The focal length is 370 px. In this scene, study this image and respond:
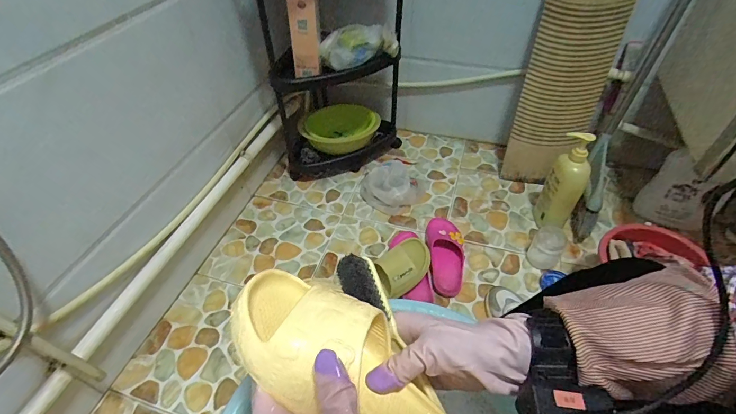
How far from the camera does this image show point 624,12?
84.7 cm

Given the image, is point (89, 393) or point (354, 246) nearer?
point (89, 393)

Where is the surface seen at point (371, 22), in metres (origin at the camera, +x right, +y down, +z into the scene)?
(0.008, -0.449, 0.913)

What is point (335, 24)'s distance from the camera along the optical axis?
3.073 feet

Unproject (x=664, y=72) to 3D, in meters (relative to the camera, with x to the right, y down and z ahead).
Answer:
(0.697, -0.317, 0.882)

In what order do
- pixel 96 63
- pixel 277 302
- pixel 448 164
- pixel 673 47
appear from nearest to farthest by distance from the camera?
pixel 277 302 < pixel 96 63 < pixel 673 47 < pixel 448 164

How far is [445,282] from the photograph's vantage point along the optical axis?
0.91m

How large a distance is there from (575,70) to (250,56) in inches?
33.16

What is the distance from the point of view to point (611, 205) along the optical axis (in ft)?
3.40

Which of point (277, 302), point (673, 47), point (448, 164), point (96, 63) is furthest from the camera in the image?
point (448, 164)

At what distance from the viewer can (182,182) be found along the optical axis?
90.8 centimetres

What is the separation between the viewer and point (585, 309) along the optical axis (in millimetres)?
330

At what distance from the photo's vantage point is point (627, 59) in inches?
33.81

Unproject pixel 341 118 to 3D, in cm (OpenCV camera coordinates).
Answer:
(-8.1, -27.1, 115.3)

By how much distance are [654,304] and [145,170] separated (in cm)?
93.5

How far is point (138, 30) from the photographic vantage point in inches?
28.39

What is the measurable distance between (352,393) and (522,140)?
96.7cm

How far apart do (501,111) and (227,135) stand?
0.81 meters

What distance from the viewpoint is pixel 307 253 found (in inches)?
39.42

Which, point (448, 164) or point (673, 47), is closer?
point (673, 47)

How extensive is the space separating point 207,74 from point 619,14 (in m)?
0.94

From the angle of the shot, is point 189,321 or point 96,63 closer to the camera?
point 96,63

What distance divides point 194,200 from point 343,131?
0.49 metres
